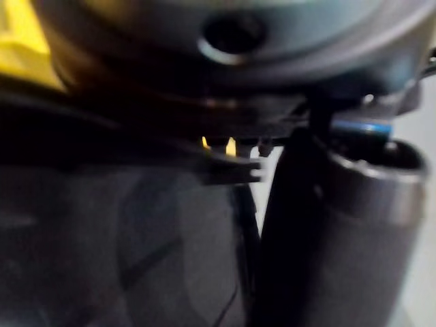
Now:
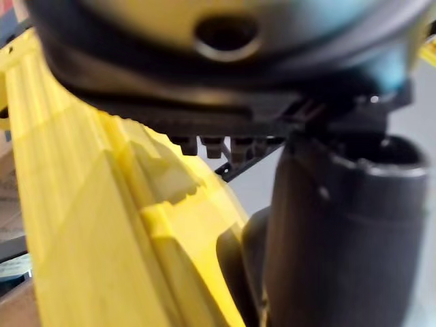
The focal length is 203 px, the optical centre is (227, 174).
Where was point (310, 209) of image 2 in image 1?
on the gripper
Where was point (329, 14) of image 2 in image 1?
moved
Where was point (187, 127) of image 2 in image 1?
on the gripper
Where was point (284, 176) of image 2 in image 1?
on the gripper
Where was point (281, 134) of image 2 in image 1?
on the gripper
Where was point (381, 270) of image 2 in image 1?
moved
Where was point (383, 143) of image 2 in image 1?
on the gripper
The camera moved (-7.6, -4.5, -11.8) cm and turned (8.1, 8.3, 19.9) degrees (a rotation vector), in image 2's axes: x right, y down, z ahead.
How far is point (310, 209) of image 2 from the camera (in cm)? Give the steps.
Match in image 1: it moves with the camera, so can't triangulate
Depth ≈ 4.9 cm
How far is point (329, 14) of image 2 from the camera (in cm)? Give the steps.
Match in image 1: it moved, so can't triangulate
Depth ≈ 3.9 cm
